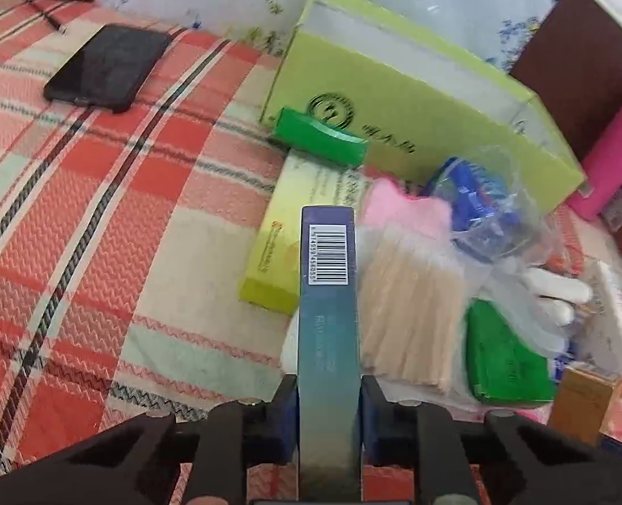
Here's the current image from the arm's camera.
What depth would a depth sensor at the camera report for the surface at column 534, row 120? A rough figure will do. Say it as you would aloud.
sixteen inches

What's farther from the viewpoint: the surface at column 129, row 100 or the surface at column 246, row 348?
the surface at column 129, row 100

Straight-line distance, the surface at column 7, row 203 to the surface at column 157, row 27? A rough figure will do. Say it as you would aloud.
eleven inches

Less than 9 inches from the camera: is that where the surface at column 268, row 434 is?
yep

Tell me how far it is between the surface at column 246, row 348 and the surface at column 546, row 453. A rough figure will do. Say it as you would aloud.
six inches

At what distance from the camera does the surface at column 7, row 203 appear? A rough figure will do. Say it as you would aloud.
eight inches

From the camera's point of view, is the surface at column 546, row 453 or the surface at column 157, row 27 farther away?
the surface at column 157, row 27

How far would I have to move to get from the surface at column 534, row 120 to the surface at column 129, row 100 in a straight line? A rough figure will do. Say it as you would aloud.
sixteen inches

